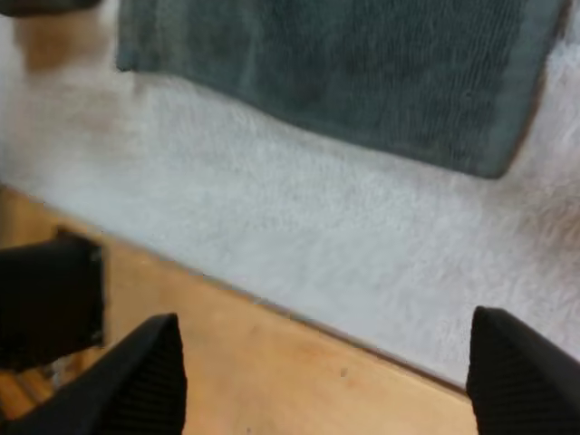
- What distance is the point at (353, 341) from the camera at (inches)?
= 10.4
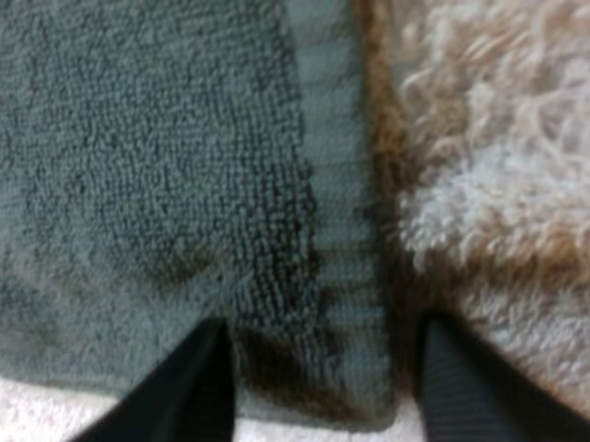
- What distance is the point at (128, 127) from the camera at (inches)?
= 4.7
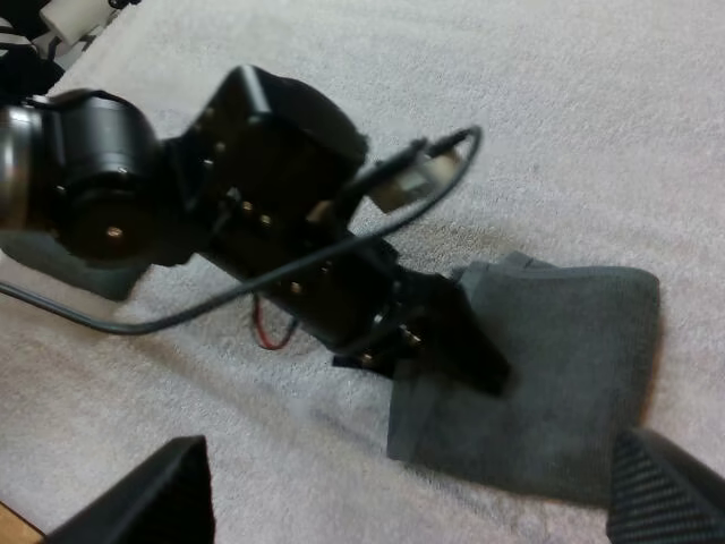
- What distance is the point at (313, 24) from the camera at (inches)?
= 25.9
